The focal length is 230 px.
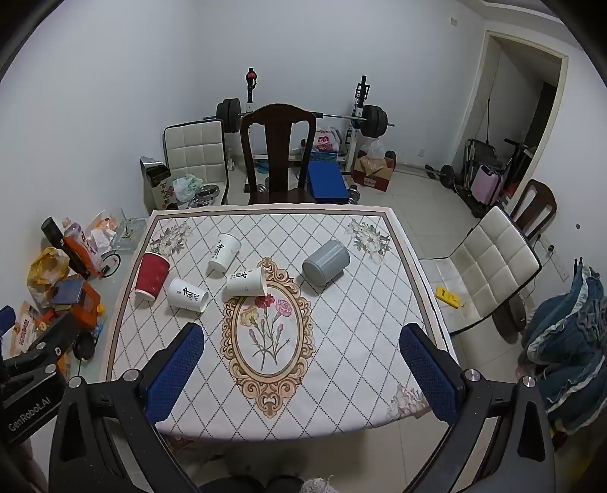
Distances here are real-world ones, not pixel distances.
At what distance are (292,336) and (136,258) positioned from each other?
54.2cm

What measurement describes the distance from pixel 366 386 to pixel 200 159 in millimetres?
1461

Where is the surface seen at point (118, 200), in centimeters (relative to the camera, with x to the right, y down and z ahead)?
(-83.8, -26.3, 79.9)

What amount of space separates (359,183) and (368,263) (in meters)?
1.80

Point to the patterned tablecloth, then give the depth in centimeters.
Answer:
[341, 333], 52.0 centimeters

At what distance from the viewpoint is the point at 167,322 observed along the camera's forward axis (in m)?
0.50

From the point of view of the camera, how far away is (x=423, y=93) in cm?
182.6

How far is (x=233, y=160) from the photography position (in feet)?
7.38

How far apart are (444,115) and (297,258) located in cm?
277.5

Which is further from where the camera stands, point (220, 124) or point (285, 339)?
point (220, 124)

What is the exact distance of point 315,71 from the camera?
1.68 m

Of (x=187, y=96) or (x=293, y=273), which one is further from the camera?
(x=187, y=96)

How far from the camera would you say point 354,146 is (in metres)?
2.09

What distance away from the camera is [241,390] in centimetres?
41.9

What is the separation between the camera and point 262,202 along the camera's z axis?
1.38 meters

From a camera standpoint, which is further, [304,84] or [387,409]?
[304,84]

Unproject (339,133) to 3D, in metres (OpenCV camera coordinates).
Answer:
(0.399, -1.327, 2.225)

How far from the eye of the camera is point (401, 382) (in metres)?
0.44
